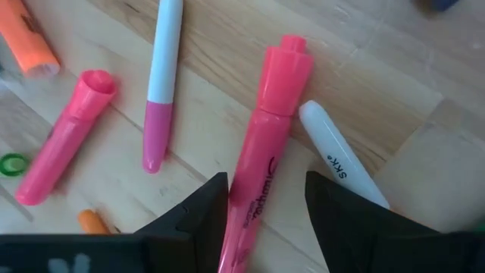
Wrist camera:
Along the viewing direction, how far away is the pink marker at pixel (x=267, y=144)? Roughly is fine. Roughly 97 mm
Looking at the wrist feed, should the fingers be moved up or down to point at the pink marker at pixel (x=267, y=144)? Up
